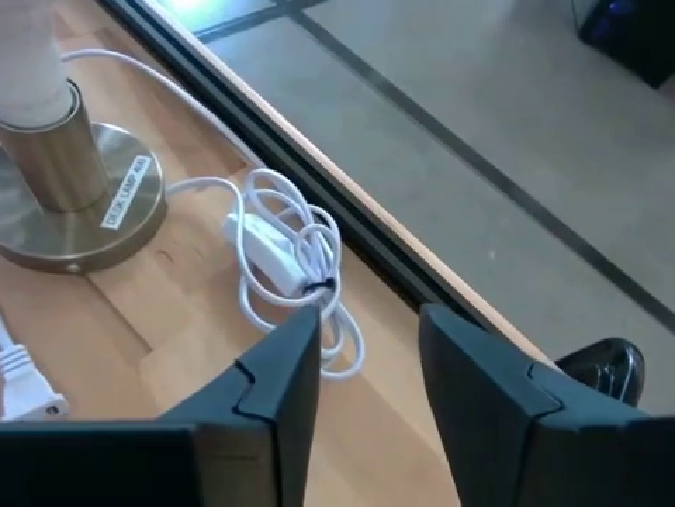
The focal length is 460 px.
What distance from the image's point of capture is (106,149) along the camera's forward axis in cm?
27.2

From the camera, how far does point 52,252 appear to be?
0.234 m

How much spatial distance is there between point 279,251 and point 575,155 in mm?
1829

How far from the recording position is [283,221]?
280 mm

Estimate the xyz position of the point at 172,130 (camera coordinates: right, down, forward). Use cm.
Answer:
(-11.3, -8.4, 31.1)

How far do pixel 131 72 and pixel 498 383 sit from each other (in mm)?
350

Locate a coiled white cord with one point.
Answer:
(298, 261)

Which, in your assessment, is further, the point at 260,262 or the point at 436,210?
the point at 436,210

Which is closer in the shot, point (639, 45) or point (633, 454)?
point (633, 454)

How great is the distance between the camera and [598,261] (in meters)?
1.504

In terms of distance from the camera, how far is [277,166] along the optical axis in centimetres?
30.2

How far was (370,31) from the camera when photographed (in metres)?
1.905

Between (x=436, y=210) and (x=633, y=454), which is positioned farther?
(x=436, y=210)

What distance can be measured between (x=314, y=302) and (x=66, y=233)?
136mm

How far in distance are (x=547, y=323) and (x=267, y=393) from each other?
1432 millimetres

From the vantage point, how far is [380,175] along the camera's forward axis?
59.12 inches

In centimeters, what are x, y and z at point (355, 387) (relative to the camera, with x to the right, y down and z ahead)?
(0.9, 7.2, 24.6)

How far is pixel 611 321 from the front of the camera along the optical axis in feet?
4.545
